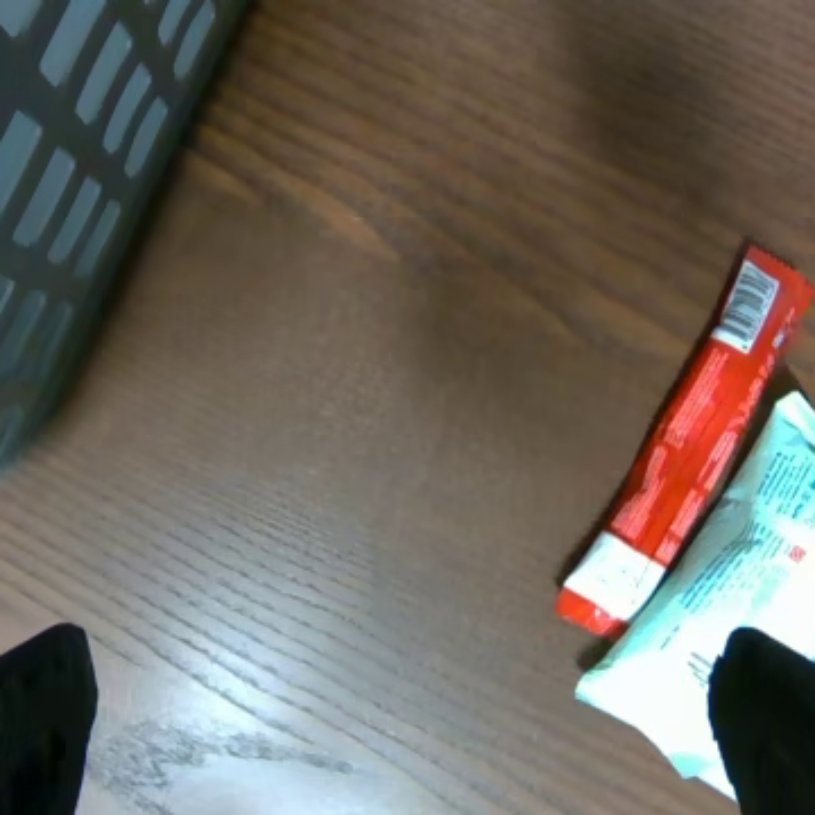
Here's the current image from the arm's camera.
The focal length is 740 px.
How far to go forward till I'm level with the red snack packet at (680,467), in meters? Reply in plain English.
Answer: The along-axis distance from the fingertips to the red snack packet at (680,467) works out to 0.161m.
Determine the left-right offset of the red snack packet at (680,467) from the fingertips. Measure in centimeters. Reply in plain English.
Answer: The lateral move that lines the hand up with the red snack packet at (680,467) is 10.4cm to the right.
